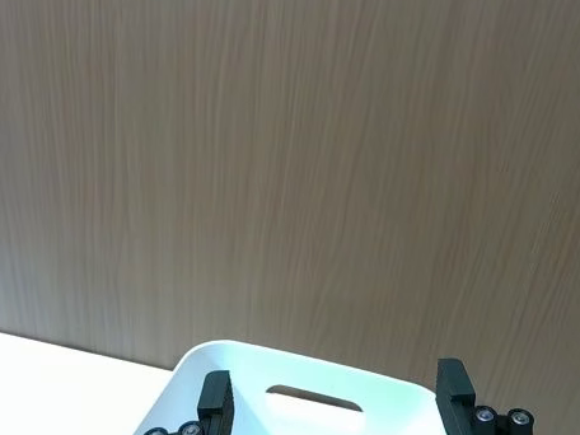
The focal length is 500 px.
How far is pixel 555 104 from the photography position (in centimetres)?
33.8

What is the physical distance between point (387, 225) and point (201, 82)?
0.600 feet

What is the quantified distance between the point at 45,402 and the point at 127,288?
12.4 centimetres

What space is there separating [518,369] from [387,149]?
0.768 feet

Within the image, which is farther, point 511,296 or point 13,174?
point 13,174

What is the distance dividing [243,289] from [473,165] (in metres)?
0.23

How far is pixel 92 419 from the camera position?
0.45m

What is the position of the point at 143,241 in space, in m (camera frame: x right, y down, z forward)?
(-0.131, 0.021, 0.458)

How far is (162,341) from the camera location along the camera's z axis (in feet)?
1.65

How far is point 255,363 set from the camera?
381 millimetres

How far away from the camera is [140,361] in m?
0.52

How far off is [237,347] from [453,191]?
20.3 centimetres

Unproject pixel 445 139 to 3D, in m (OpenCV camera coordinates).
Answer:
(0.115, -0.058, 0.364)

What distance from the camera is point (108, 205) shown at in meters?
0.45

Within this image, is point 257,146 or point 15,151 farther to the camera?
point 15,151

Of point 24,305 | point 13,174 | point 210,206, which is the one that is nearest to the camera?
point 210,206

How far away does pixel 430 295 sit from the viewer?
16.53 inches

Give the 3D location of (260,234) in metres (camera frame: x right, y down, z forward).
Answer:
(-0.025, 0.015, 0.430)

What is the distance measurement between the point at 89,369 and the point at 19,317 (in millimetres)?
94

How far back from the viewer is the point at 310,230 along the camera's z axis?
41.9 centimetres

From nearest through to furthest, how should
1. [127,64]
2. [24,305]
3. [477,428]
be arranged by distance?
[477,428], [127,64], [24,305]

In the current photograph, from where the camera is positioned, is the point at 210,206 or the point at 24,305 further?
the point at 24,305

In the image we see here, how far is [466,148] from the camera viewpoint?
364 millimetres
